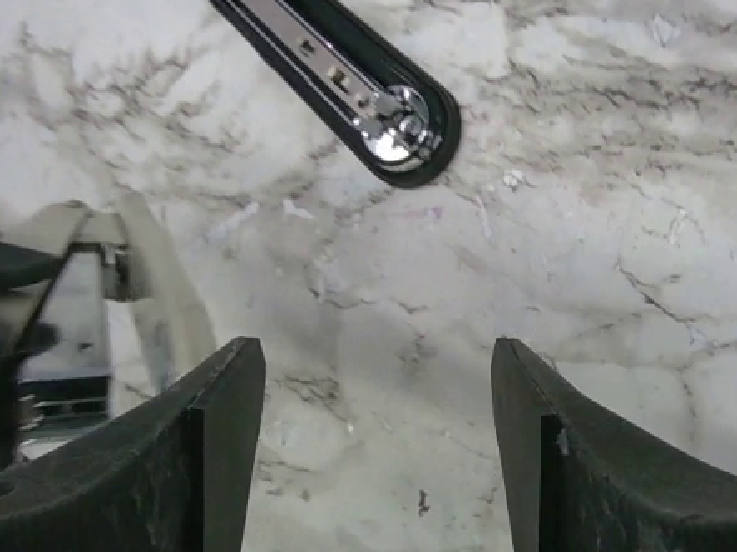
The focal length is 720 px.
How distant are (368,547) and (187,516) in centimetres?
19.4

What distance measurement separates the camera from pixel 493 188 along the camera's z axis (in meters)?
0.258

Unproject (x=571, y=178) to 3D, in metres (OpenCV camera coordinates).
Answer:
(0.069, -0.033, 0.243)

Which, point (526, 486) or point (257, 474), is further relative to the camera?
point (257, 474)

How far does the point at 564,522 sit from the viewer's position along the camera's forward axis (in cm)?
8.1

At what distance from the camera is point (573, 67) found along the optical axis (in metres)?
0.245

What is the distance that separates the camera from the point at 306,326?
299 millimetres

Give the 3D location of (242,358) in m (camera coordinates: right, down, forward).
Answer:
(-0.023, 0.015, 0.132)

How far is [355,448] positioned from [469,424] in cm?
5.0

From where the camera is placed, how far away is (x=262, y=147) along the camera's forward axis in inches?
12.59

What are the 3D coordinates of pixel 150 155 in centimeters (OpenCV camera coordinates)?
(-10.7, -6.0, 35.9)

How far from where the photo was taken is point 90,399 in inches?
6.06

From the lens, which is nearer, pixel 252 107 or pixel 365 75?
pixel 365 75

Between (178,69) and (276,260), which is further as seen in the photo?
(178,69)

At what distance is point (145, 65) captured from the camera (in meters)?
0.367

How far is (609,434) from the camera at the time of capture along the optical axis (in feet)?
0.299

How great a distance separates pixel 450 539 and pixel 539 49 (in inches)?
6.99

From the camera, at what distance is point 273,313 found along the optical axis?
0.309m

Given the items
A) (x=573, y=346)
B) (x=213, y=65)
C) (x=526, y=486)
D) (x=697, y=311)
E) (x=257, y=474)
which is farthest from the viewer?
(x=213, y=65)

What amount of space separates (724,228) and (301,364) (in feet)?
0.550

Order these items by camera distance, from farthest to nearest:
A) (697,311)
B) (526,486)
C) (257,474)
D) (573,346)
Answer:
(257,474), (573,346), (697,311), (526,486)

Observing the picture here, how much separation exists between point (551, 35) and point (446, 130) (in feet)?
0.162
